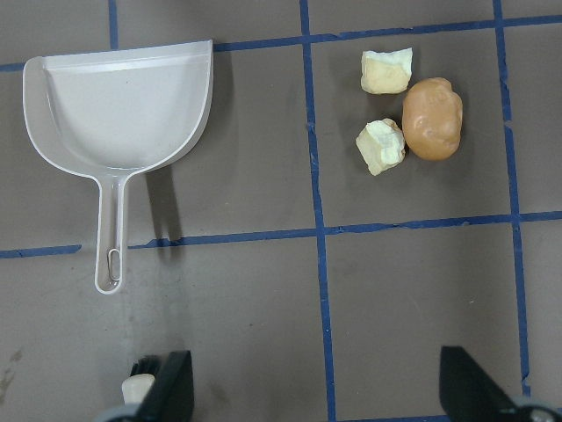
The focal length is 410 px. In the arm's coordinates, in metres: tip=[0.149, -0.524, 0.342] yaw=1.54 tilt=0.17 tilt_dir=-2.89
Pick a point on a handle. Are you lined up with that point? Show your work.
Handle: at (111, 221)
Spot straight below the gripper: (307, 276)
Gap right in the picture ≈ -0.219 m
Gap up in the picture ≈ 0.068 m
Picture right, in the arm's axes = (cos(yaw), sin(yaw)) = (cos(1.54), sin(1.54)) = (0.031, 1.000)
Picture up, in the arm's axes = (-sin(yaw), cos(yaw)) = (-1.000, 0.031)
Move = gap right · picture right + gap up · picture up = -0.219 · (0.031, 1.000) + 0.068 · (-1.000, 0.031) = (-0.075, -0.217) m
Target = tip + move = (0.149, -0.524) + (-0.075, -0.217) = (0.074, -0.741) m
Length of the move = √((-0.075)² + (-0.217)²) = 0.230 m
Lined up (within 0.02 m)? 0.230 ≥ 0.02, so no
